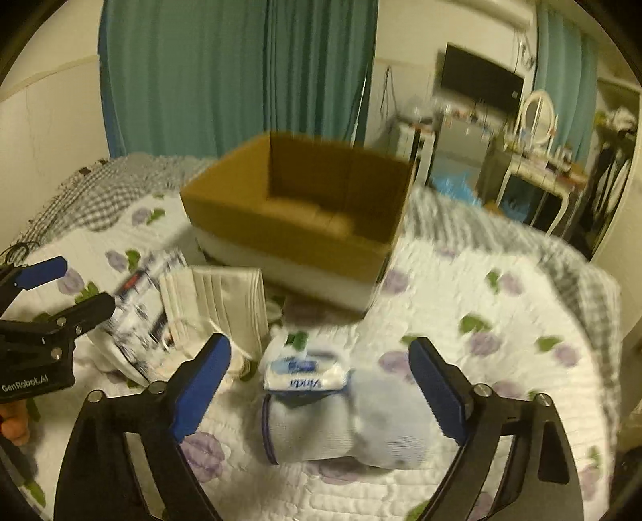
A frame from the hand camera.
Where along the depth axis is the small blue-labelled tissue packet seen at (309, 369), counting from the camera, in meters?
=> 0.145 m
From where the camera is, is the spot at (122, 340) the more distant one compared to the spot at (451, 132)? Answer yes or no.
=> no
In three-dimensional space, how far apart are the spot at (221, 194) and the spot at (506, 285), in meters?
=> 0.413 m
